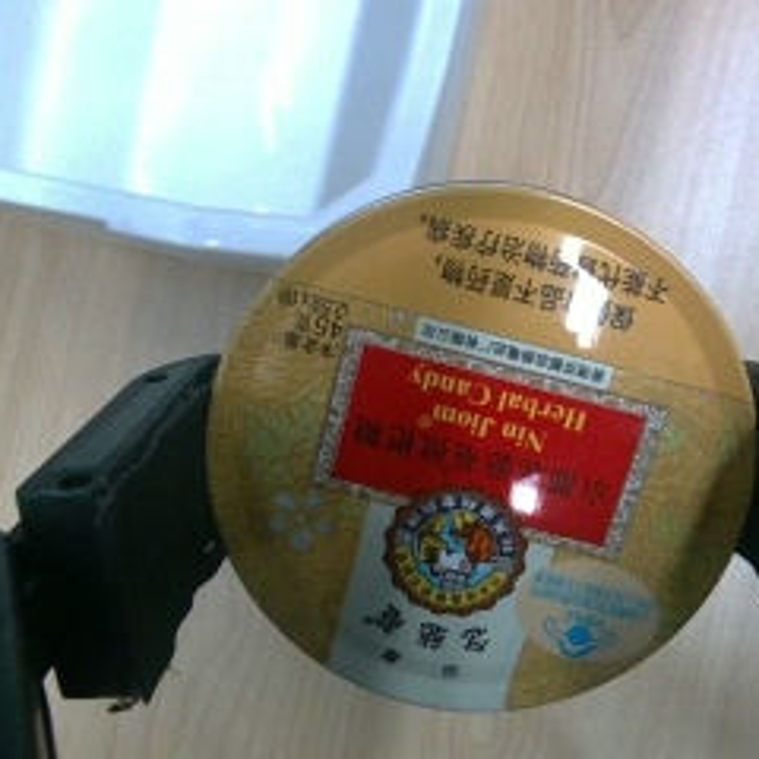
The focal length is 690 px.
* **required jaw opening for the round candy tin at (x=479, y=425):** 6.6 centimetres
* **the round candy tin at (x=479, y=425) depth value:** 7.9 centimetres
